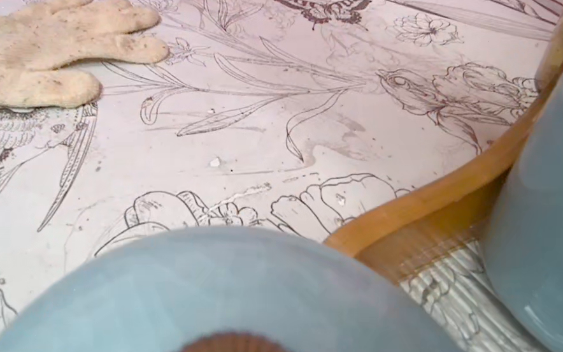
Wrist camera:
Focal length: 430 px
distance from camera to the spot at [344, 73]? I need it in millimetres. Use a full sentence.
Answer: The camera is separated from the spot at [344, 73] by 312 mm.
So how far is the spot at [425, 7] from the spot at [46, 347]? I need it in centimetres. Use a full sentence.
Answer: As the crow flies, the spot at [425, 7] to the spot at [46, 347] is 42.4 cm.
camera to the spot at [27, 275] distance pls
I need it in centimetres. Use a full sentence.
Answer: The distance from the camera to the spot at [27, 275] is 16.9 cm.
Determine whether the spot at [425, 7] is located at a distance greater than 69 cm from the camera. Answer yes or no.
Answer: No.
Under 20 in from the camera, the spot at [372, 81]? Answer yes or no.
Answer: Yes.
